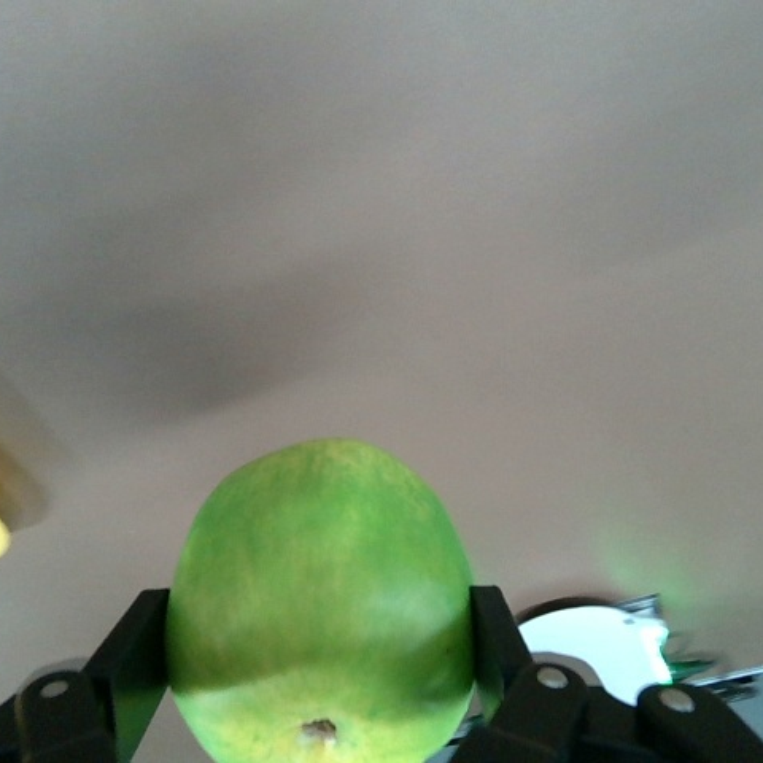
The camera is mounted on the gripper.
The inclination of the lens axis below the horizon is 52 degrees.
